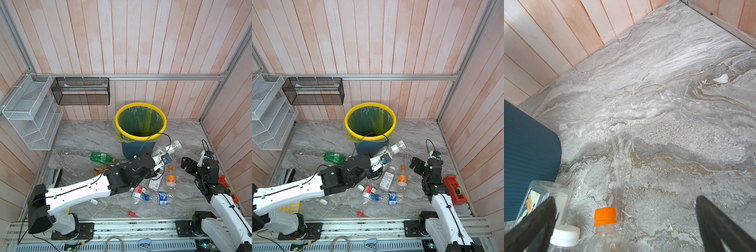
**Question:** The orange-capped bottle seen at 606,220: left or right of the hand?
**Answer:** left

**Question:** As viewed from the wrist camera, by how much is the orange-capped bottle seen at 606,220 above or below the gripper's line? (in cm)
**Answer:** down by 10.4

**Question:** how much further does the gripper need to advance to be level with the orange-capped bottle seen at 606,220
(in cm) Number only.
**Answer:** 5.2

